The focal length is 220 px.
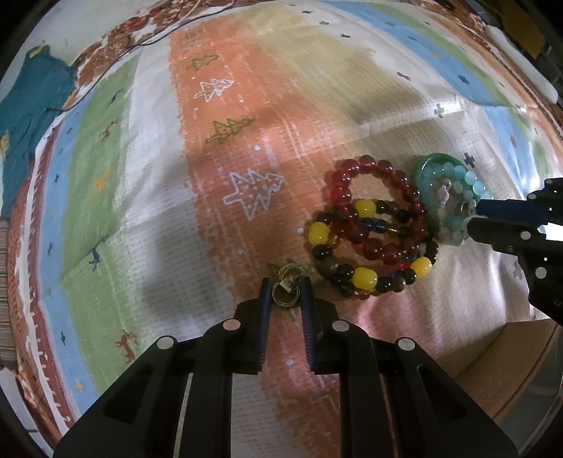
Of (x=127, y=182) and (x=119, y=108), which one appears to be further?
(x=119, y=108)

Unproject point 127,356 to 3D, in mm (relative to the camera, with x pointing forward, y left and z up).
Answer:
(113, 122, -96)

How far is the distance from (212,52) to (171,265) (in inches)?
10.28

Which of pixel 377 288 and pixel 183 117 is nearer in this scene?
pixel 377 288

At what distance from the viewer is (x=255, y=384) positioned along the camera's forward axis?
4.13 inches

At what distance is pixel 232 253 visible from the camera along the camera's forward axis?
13.1 cm

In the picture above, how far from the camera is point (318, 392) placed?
0.332 ft

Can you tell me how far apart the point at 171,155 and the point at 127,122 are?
0.107 meters

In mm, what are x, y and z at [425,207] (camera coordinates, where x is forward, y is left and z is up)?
(123, -94, 17)

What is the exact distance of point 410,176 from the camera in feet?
0.459

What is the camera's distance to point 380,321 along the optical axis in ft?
0.380

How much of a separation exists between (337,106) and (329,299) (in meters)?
0.150

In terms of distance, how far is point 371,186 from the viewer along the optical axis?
0.456ft

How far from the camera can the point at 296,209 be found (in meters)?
0.138

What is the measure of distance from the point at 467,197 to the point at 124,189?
292 mm

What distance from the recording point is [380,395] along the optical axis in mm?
41

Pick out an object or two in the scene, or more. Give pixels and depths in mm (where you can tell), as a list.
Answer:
- thin black cable [115,61]
- red bead bracelet [373,208]
- brown cardboard box [510,366]
- colourful striped cloth [246,106]: 164 mm
